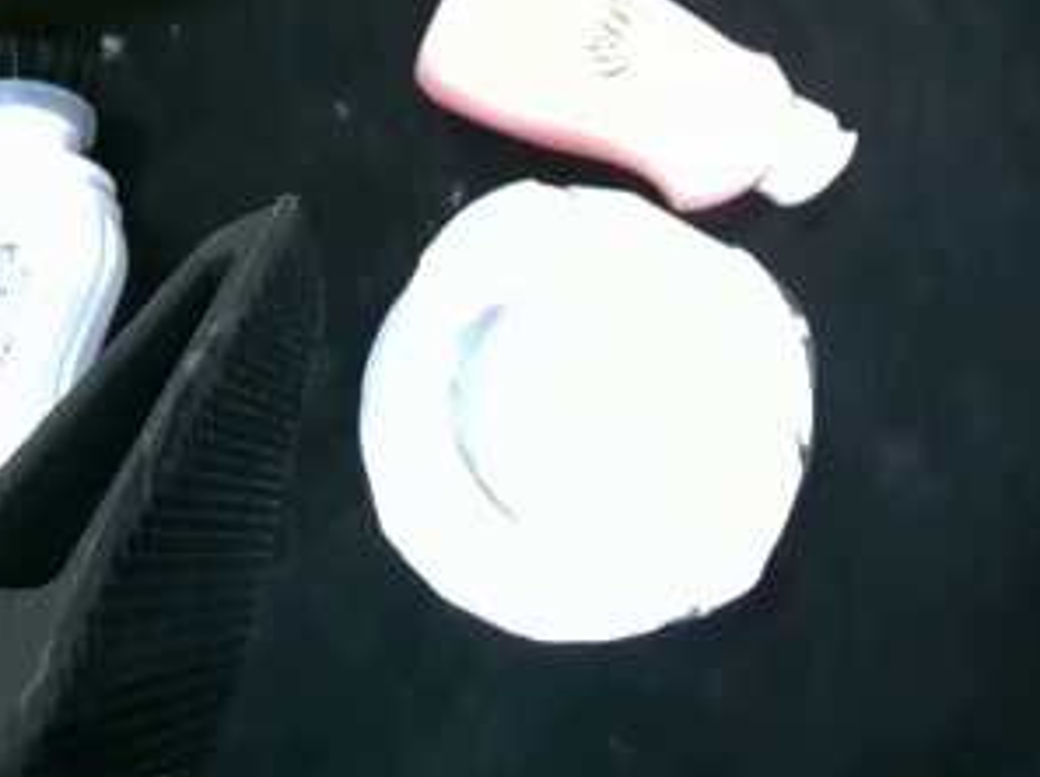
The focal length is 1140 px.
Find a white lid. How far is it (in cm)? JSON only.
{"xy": [817, 145], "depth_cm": 30.5}
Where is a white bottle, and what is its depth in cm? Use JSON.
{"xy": [8, 250], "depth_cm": 21.7}
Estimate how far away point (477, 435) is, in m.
0.238
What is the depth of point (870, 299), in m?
0.317
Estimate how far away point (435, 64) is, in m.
0.277
